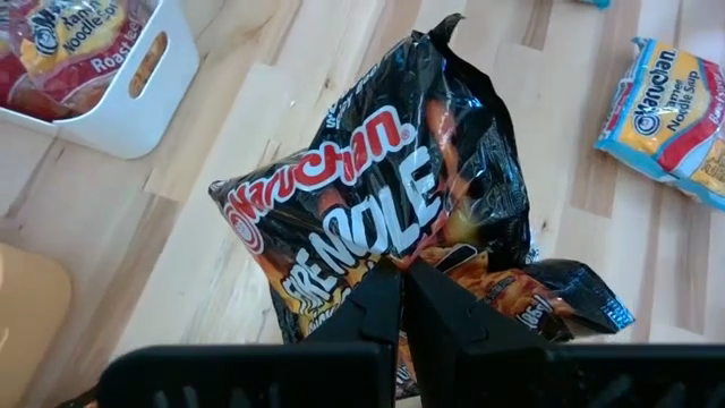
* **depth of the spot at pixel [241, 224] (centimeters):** 13.0
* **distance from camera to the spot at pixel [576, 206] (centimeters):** 32.4
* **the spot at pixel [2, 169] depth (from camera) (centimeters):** 30.6
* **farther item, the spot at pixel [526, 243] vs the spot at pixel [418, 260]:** spot at pixel [526, 243]
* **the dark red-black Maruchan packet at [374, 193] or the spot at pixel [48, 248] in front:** dark red-black Maruchan packet at [374, 193]
